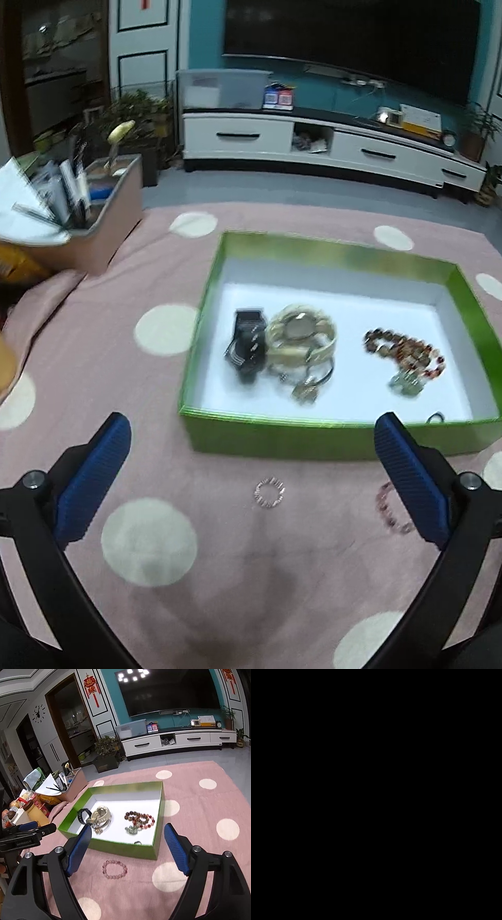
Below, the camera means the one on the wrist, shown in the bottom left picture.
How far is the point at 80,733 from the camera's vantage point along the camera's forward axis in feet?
10.11

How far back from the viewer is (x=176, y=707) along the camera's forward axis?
4.664 feet

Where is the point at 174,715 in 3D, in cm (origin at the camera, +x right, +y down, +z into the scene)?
(80.6, -134.1, 154.8)

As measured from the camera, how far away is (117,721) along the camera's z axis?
1.82 m

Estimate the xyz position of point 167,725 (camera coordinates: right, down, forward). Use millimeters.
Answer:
(714, -1188, 1705)

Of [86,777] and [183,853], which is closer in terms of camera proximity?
[183,853]

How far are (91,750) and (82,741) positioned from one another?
18.51 inches

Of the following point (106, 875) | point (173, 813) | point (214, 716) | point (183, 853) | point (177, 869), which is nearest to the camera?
point (183, 853)

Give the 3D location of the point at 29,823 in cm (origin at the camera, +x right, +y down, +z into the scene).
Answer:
(-23.9, 7.3, 21.8)

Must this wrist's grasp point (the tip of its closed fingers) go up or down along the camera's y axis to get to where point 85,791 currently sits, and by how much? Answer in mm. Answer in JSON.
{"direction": "up", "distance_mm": 46}

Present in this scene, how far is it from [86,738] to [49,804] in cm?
350.8

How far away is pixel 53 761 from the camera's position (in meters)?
2.66

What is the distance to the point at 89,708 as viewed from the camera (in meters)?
1.71

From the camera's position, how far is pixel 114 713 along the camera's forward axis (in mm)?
1732

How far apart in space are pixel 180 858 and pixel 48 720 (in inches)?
123.85

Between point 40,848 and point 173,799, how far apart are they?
530 millimetres

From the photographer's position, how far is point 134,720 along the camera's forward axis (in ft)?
5.81

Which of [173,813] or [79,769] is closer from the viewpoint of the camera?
[173,813]

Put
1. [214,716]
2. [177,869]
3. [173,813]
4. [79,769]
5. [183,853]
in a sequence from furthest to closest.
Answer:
[214,716] → [79,769] → [173,813] → [177,869] → [183,853]

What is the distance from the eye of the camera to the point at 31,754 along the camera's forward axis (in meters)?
2.91

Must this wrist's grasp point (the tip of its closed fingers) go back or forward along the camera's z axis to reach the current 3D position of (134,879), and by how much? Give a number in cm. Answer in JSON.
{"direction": "forward", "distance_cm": 7.8}

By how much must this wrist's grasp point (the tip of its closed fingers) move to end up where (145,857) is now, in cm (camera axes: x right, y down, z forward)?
(3.8, 10.2, 10.3)

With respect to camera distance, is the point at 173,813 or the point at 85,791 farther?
the point at 85,791

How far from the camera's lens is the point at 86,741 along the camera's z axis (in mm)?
3360

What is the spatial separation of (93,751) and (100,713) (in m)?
1.98

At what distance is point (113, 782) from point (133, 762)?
4.523 feet

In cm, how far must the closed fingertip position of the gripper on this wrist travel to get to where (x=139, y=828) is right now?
18.9
